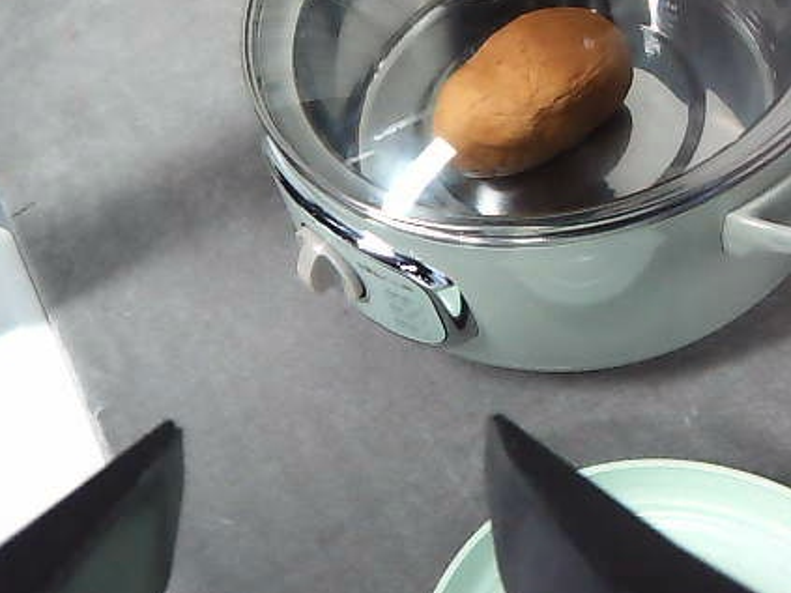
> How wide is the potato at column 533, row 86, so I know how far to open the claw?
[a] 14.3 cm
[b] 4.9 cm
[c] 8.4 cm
[c]
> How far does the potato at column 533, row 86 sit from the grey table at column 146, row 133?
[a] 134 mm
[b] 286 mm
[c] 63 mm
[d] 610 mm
[b]
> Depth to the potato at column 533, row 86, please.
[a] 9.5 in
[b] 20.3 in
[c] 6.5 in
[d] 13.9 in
[d]
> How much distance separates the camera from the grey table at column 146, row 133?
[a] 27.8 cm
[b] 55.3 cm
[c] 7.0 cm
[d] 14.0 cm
[b]
